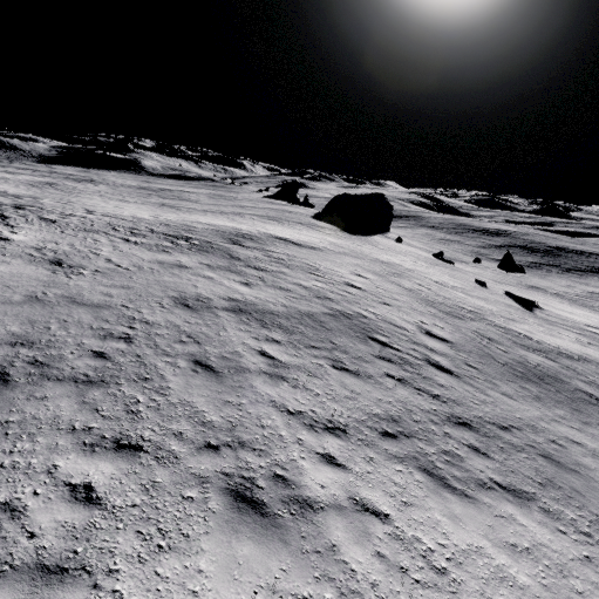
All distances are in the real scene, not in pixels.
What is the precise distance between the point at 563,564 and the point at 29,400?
1000 centimetres

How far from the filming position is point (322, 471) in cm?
682

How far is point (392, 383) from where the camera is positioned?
36.4ft

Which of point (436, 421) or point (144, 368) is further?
point (436, 421)

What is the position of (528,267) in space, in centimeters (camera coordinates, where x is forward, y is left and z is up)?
(7225, -4407, 610)

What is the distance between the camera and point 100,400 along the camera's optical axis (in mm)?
7359

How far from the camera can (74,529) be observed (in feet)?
15.9

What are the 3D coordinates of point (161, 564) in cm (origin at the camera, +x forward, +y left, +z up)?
(467, 172, -330)

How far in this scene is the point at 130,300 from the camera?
12.2 m

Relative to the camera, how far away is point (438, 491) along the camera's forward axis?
732 cm

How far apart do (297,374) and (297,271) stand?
1113 cm

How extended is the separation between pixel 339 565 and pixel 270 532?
3.44 feet

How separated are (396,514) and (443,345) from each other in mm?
10021

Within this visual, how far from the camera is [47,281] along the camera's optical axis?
1255 centimetres

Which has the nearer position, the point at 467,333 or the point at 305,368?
the point at 305,368

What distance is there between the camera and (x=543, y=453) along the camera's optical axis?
9827mm

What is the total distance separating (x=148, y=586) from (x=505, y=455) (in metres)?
8.44

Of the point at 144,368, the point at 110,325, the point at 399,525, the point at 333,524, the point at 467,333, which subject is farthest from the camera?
the point at 467,333

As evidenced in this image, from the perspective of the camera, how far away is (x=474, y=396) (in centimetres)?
1180

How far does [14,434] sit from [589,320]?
4255 centimetres

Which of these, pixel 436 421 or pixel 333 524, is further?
pixel 436 421

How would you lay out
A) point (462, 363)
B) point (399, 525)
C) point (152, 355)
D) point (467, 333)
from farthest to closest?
point (467, 333) > point (462, 363) > point (152, 355) > point (399, 525)

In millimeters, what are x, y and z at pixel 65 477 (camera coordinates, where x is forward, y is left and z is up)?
(5560, 3474, -2641)
